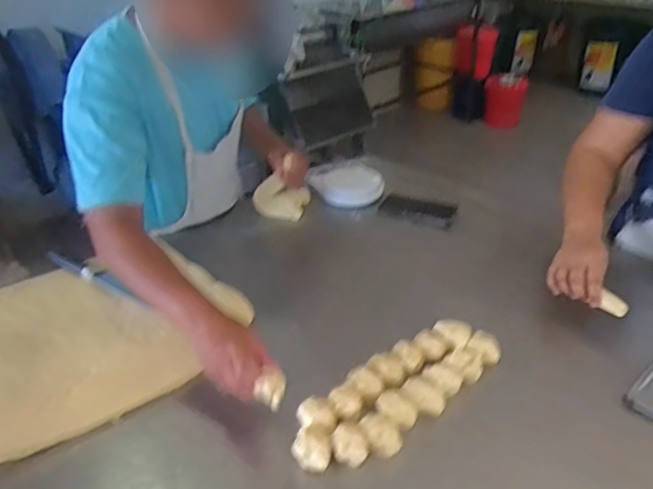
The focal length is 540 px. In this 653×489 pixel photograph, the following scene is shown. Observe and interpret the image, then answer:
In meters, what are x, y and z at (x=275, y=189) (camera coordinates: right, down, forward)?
(-0.114, -0.123, 1.206)

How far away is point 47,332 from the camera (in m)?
0.857

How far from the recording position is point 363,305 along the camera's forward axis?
873 mm

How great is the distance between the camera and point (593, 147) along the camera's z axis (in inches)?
38.04

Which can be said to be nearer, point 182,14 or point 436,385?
point 436,385

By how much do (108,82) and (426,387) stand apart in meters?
0.667

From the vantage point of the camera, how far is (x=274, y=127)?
258.1 cm

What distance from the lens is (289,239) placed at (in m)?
1.233

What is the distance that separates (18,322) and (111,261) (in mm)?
176

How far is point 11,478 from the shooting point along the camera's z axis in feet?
2.272

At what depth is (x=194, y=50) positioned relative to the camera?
934 mm

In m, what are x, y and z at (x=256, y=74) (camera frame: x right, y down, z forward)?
(-0.144, -0.349, 1.113)

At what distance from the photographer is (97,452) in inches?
28.28

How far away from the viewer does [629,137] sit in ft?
3.138

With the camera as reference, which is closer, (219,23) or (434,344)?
(434,344)

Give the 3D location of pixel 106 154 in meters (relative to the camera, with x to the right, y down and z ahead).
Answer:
(-0.350, -0.143, 0.861)

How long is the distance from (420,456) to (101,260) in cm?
64.0

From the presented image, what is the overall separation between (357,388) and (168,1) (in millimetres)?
641

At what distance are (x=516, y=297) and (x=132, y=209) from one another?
69.3cm

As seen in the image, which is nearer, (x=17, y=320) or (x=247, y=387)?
(x=247, y=387)

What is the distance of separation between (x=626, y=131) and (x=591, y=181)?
0.352 ft

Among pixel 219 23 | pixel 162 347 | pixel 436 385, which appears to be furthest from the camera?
pixel 219 23

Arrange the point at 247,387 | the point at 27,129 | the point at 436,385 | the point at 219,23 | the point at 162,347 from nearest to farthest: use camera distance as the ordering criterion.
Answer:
the point at 247,387, the point at 436,385, the point at 162,347, the point at 219,23, the point at 27,129
